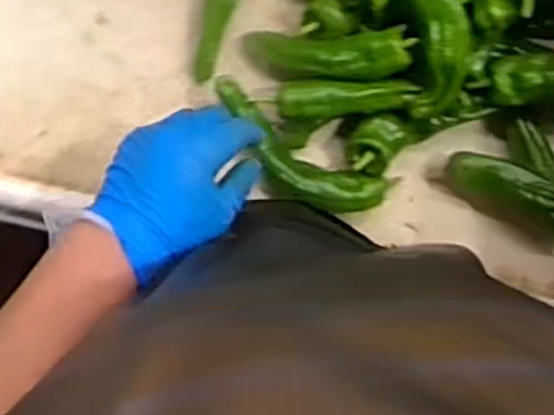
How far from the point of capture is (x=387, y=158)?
645 millimetres

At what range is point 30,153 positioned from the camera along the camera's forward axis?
652 mm

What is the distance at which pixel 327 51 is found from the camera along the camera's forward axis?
613 millimetres

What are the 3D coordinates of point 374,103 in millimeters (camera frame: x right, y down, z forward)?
(75, -81, 624)

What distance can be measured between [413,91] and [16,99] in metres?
0.322

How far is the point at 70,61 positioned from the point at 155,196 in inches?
8.60

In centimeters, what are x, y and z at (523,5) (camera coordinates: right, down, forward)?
(17.8, -14.7, 58.3)

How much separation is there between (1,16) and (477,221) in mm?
433

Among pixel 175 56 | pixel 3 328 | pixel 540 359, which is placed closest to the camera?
pixel 540 359

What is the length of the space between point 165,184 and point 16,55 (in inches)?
9.23

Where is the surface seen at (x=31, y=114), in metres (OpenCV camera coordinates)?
(-0.203, -0.077, 0.651)

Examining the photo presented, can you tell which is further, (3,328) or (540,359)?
(3,328)

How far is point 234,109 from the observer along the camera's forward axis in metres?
0.625

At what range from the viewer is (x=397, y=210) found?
2.266 ft

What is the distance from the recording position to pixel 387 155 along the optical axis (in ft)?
2.119

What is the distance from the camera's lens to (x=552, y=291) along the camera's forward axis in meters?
0.713

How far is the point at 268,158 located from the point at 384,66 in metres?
0.116

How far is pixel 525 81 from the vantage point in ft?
2.054

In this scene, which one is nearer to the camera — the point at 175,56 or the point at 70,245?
the point at 70,245

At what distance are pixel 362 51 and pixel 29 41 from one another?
0.272 meters

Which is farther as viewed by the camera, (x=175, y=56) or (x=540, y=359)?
(x=175, y=56)

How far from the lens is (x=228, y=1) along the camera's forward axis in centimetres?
63.3

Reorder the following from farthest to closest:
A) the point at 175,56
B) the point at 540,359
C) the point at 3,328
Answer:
the point at 175,56 → the point at 3,328 → the point at 540,359
